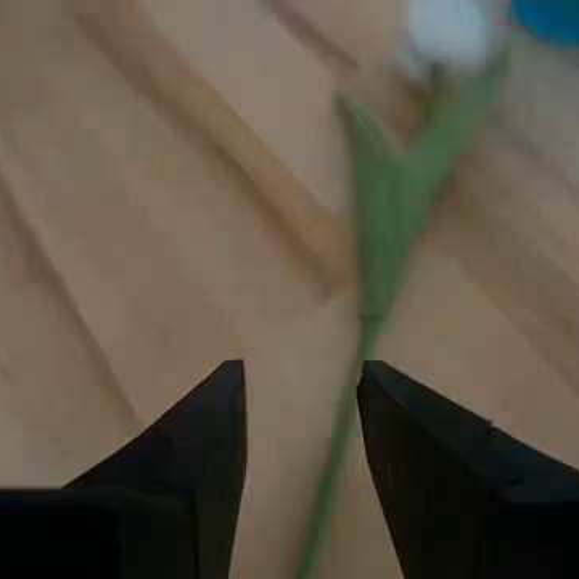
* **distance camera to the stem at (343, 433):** 155 mm
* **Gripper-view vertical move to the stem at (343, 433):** down
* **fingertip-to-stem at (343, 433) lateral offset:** right: 15 mm
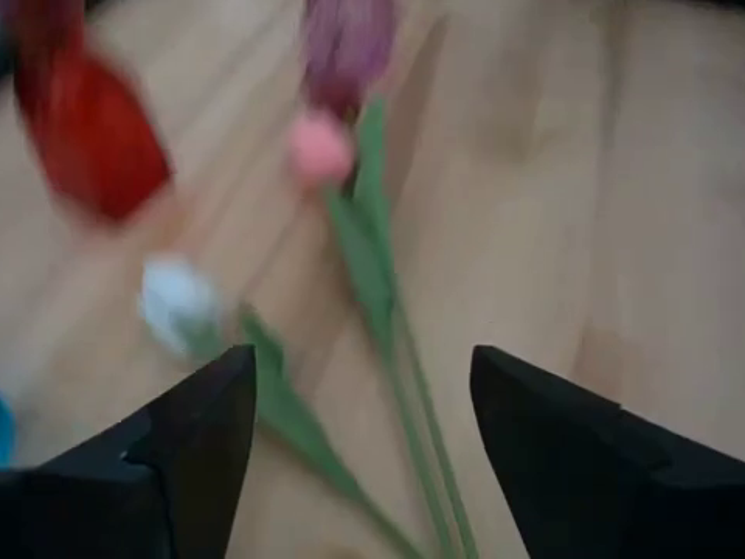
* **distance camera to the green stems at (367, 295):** 255 mm
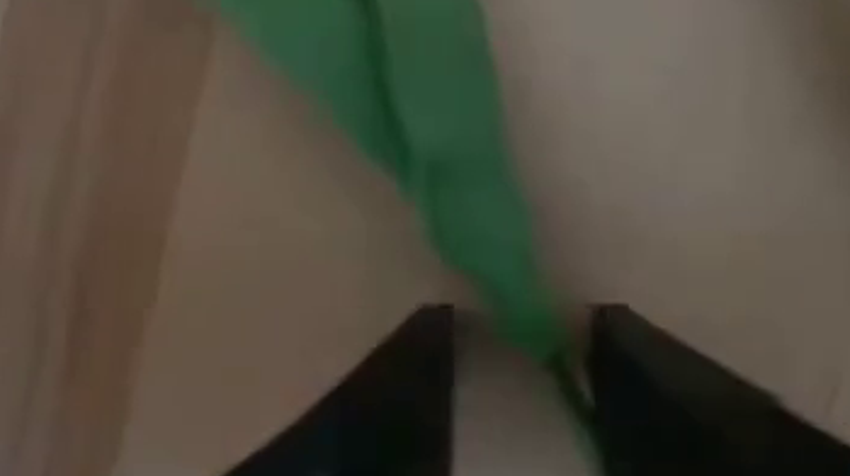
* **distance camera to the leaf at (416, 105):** 96 mm
